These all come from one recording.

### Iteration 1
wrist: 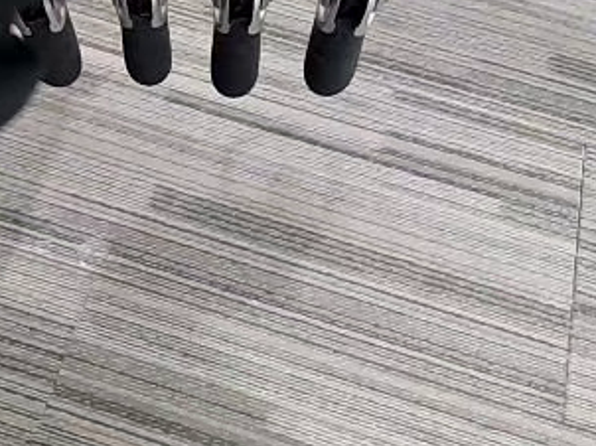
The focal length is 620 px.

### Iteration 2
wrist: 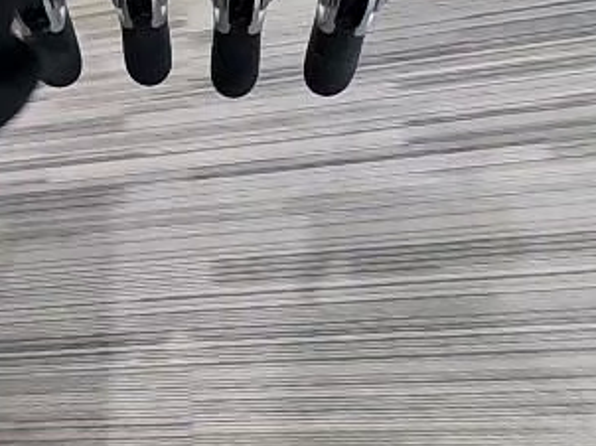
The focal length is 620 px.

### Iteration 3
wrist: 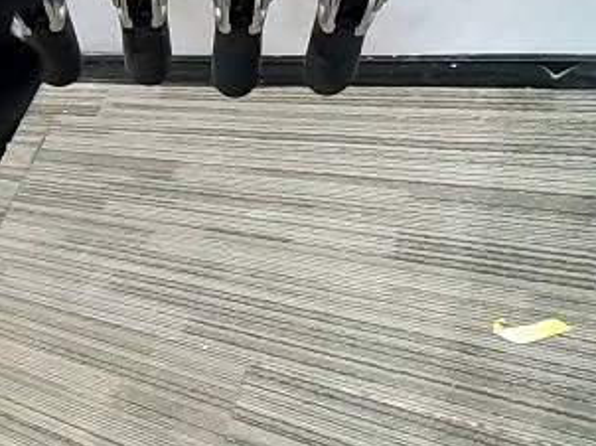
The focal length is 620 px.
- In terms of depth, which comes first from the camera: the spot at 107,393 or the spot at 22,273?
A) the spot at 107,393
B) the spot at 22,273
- A) the spot at 107,393
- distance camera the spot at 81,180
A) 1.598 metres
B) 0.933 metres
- B) 0.933 metres
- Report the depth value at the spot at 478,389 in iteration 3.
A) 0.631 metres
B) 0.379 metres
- A) 0.631 metres
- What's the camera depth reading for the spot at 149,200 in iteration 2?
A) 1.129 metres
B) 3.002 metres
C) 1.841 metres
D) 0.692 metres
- D) 0.692 metres
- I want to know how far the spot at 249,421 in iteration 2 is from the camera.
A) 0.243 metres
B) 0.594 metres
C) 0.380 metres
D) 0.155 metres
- B) 0.594 metres
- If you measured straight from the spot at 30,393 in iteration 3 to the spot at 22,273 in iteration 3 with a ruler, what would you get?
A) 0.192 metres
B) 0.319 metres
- A) 0.192 metres
